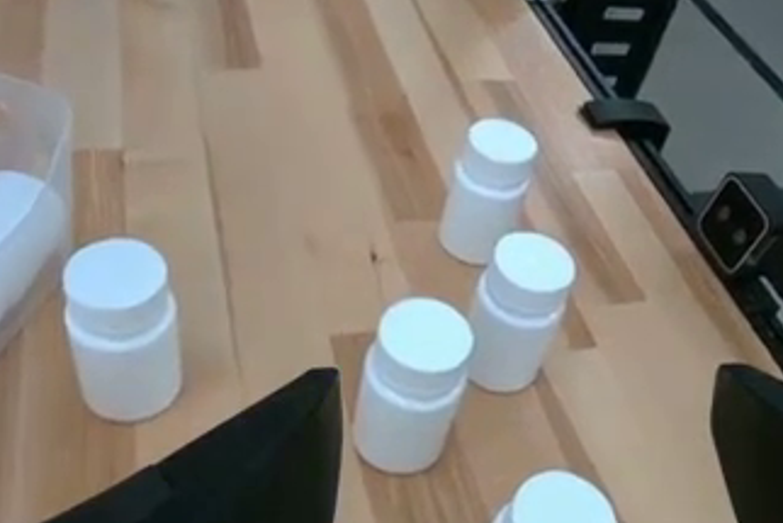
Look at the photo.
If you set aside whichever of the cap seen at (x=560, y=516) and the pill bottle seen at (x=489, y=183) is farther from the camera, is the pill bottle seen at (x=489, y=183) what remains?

no

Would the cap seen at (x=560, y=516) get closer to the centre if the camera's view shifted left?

no

